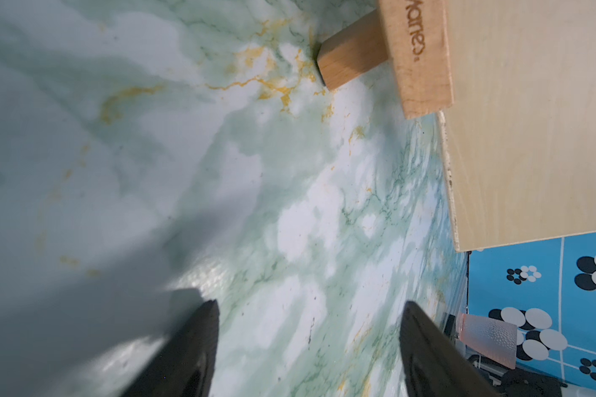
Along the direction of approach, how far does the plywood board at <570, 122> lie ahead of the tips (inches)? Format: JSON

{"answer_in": 2.7}

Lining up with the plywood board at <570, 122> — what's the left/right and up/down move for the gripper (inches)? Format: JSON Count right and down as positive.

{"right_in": 5.1, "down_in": -1.6}

